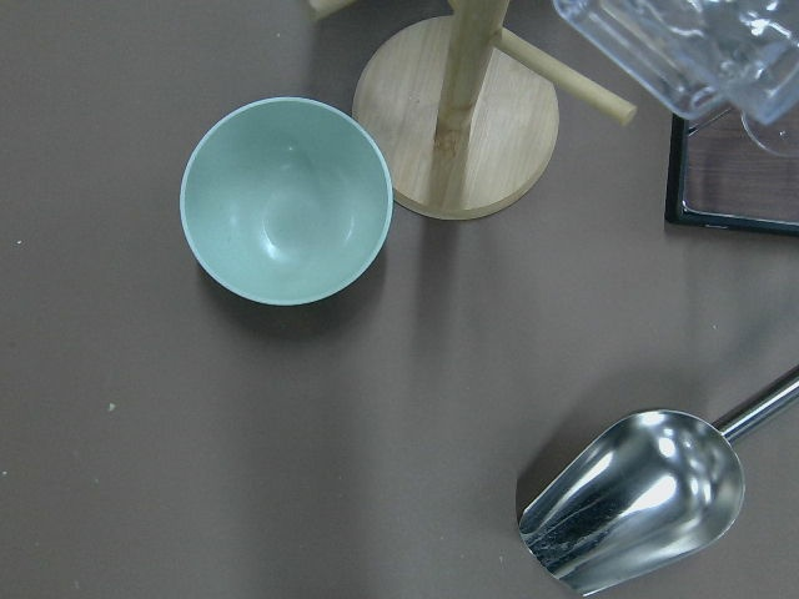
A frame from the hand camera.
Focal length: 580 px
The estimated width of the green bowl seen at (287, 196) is 133 mm.
